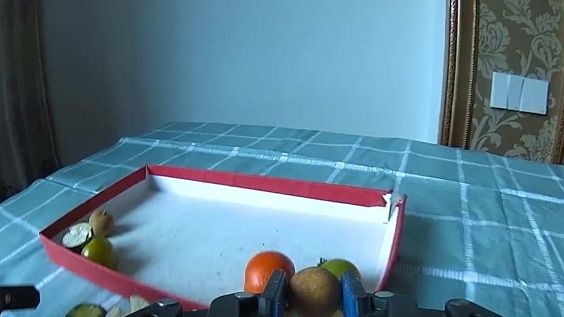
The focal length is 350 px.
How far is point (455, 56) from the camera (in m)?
0.718
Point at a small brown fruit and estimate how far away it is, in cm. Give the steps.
Pixel: (315, 291)
Opposite edges: (291, 307), (337, 281)
Size in the image = √((337 − 291)² + (307 − 281)²) = 53 px
Physical size ≈ 2.0 cm
Depth = focal length × physical size / size in the image = 350 × 2.0 / 53 = 13.2 cm
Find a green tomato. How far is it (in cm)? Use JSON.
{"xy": [98, 250], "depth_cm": 25.6}
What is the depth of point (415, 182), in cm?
46.2
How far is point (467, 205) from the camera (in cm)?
40.2
